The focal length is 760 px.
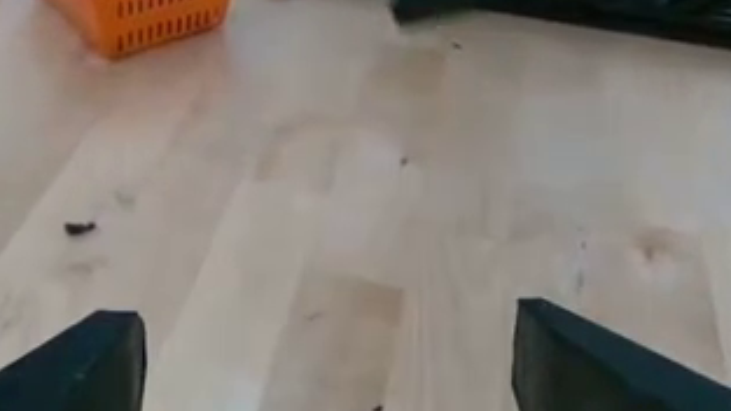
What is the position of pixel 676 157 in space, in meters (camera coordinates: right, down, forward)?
(0.172, -0.027, 0.454)

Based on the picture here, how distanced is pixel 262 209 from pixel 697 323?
207 millimetres

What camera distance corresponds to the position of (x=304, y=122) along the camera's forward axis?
0.44 meters

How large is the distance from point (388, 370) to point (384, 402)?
0.63 inches

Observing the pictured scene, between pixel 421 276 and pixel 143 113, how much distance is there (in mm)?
188

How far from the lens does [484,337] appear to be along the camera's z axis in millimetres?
341

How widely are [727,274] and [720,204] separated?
0.175 feet

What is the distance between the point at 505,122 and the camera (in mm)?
461

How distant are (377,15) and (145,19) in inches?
6.63

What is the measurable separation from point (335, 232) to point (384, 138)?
82mm

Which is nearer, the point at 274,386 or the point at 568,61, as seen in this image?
the point at 274,386

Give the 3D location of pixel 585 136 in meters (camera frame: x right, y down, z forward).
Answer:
(0.125, -0.040, 0.460)

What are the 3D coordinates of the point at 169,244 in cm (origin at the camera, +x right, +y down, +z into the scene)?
(-9.5, 1.9, 35.6)

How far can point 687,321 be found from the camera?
1.195 ft

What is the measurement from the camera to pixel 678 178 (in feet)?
1.44

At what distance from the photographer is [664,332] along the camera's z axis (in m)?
0.36

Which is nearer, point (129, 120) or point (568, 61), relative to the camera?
point (129, 120)

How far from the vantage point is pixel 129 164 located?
39.4 cm

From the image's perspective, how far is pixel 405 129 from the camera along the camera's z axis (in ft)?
1.46

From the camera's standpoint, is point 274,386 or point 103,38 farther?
point 103,38

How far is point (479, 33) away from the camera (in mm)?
536

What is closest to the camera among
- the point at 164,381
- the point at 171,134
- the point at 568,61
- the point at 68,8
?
the point at 164,381

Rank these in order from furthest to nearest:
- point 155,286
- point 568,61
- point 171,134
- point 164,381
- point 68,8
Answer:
point 568,61
point 68,8
point 171,134
point 155,286
point 164,381
